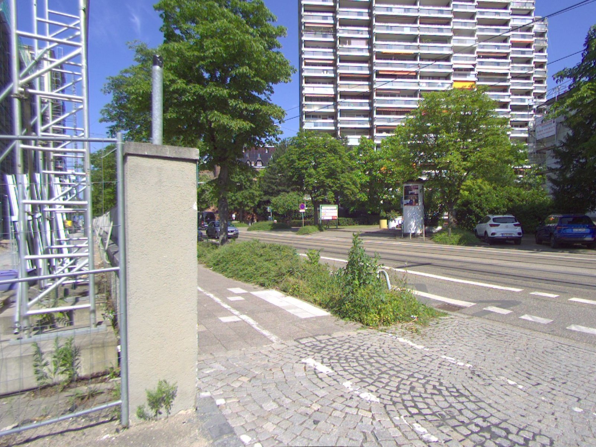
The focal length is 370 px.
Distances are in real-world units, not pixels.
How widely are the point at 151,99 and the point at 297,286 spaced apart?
17.5ft

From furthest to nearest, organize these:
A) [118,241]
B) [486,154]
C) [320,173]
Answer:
[320,173] → [486,154] → [118,241]

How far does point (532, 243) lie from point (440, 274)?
11.9 meters

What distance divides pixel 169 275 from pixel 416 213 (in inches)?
827

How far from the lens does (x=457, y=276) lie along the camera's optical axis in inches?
359

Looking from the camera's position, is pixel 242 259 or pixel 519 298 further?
pixel 242 259

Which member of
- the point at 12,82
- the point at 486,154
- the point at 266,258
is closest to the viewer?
the point at 12,82

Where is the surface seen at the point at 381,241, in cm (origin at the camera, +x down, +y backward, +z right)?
(102, -2107, 490)

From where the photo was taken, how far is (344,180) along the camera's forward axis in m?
39.7

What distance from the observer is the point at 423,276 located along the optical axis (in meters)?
9.54

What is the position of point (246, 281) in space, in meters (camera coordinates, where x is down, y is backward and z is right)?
(1.31, -8.70, -1.20)

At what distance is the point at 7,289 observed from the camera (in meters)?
5.81

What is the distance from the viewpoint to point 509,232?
1899 centimetres

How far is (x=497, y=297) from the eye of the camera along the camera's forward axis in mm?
6918

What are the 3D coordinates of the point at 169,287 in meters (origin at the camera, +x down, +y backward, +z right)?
(1.32, -8.07, -2.75)

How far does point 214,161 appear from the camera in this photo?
14.3 m

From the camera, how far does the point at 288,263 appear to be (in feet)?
29.1

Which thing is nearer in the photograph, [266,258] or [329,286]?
[329,286]

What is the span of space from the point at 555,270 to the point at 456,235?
38.7 feet

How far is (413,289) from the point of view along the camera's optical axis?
814 cm

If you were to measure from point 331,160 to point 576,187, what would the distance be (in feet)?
70.7

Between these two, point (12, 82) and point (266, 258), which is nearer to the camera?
point (12, 82)

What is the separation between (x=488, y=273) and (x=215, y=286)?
694cm
